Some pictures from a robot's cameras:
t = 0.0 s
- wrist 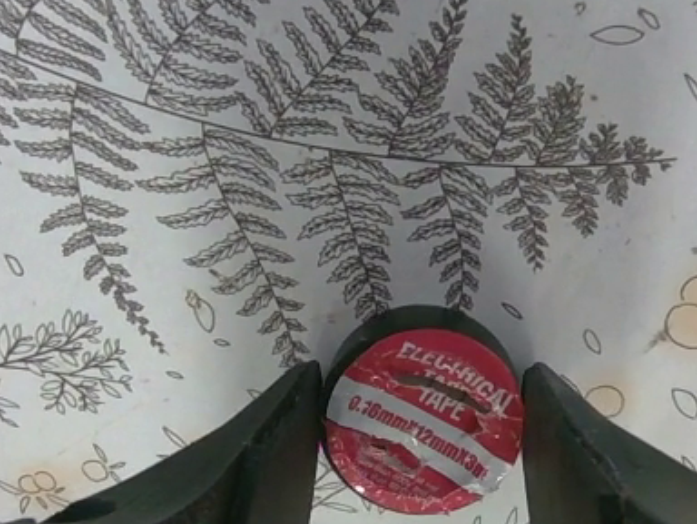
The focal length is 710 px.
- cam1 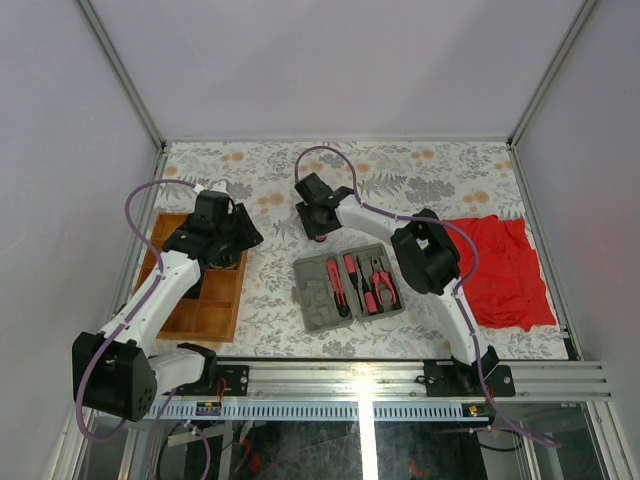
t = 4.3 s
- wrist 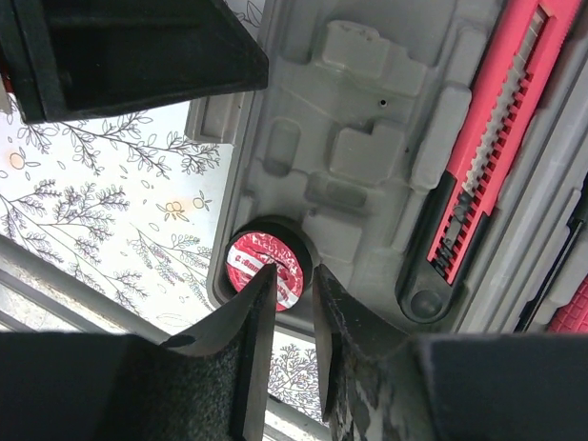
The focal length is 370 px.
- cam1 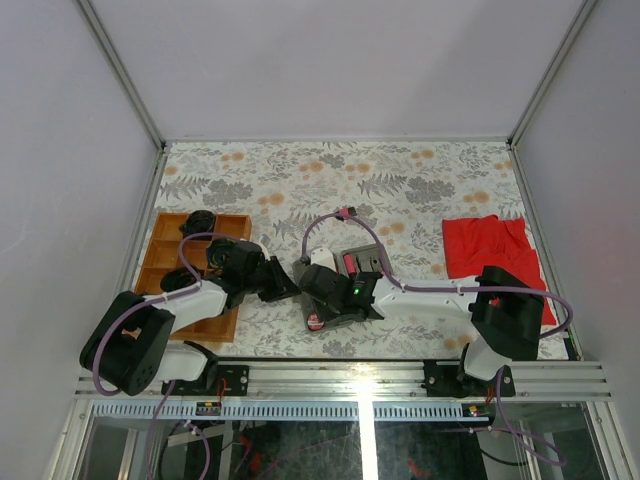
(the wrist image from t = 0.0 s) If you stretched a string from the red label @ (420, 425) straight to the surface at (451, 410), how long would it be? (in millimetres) 7 millimeters.
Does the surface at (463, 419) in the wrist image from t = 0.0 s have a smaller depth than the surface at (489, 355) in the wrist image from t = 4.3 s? No.
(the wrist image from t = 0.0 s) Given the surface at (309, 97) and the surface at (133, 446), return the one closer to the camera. The surface at (309, 97).
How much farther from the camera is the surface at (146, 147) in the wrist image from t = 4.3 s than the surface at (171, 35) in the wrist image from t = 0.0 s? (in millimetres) 57 millimeters.
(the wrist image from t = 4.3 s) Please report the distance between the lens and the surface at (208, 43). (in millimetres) 126 millimeters.
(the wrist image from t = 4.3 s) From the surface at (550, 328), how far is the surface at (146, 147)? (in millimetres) 215 millimeters.
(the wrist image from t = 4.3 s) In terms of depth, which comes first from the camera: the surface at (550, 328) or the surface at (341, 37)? The surface at (341, 37).
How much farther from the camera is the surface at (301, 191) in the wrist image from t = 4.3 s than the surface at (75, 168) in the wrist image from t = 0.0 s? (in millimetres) 29 millimeters.
